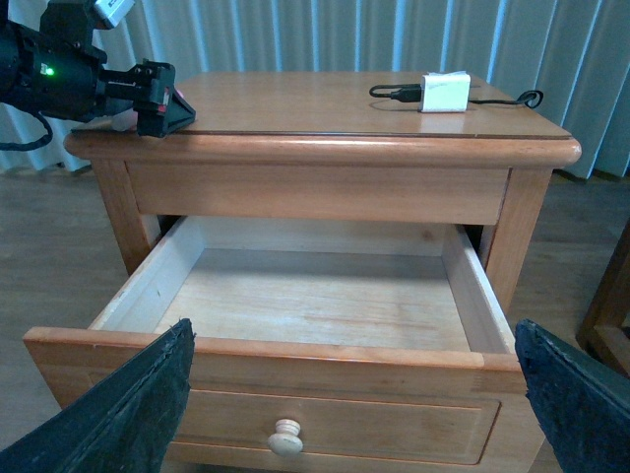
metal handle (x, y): Not in frame.
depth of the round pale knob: 0.273 m.
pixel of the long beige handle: No long beige handle in this image.
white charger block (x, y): 445,93
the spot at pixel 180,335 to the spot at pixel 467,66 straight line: 1.555 m.
